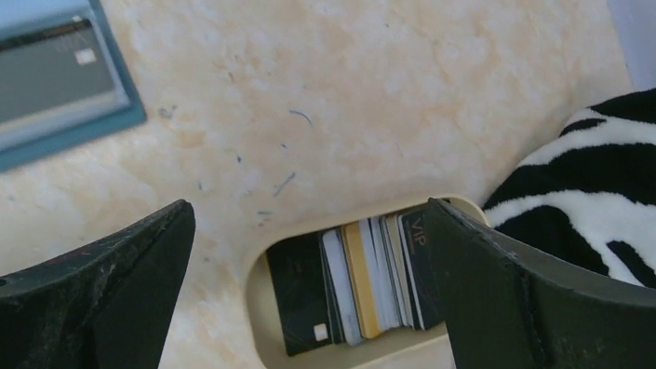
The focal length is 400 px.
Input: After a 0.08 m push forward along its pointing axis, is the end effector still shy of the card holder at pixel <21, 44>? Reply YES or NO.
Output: YES
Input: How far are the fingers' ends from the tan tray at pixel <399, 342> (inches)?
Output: Around 7.5 in
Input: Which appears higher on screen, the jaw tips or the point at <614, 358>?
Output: The jaw tips
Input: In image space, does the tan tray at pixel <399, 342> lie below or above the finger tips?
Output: Below
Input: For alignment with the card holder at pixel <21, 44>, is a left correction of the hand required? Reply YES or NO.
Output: YES
